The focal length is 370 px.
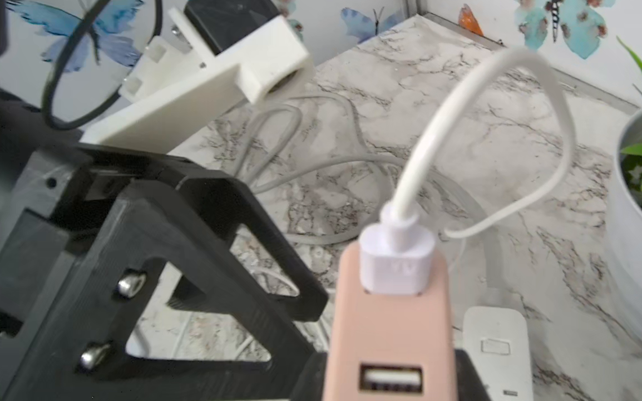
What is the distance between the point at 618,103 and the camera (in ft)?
1.135

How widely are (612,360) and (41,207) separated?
297mm

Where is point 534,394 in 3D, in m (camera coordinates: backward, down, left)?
(-0.229, 0.113, -0.136)

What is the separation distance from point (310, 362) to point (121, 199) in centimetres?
6.2

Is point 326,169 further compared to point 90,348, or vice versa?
point 326,169

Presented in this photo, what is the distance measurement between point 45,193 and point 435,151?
0.104m

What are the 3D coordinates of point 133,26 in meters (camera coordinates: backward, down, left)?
(-0.517, -0.215, 0.240)

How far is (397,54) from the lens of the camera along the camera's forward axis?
52.4 centimetres

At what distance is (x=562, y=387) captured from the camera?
0.738ft

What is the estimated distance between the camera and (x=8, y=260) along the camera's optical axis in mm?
113

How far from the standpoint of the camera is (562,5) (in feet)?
1.240

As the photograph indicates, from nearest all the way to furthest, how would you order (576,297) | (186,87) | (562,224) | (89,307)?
(89,307), (186,87), (576,297), (562,224)

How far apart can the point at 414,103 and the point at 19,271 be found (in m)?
0.404

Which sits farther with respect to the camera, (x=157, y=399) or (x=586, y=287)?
(x=586, y=287)

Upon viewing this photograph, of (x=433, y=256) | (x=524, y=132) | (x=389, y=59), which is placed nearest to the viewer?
(x=433, y=256)

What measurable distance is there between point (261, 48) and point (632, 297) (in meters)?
0.228

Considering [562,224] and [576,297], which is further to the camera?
[562,224]

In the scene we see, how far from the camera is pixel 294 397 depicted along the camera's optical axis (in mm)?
83

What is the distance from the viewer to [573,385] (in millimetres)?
223

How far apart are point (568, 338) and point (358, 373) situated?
0.781 ft

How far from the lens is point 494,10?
0.473 metres

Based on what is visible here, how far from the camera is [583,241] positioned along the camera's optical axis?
10.68 inches

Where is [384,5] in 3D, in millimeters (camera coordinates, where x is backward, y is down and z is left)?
(-626, -323, -116)
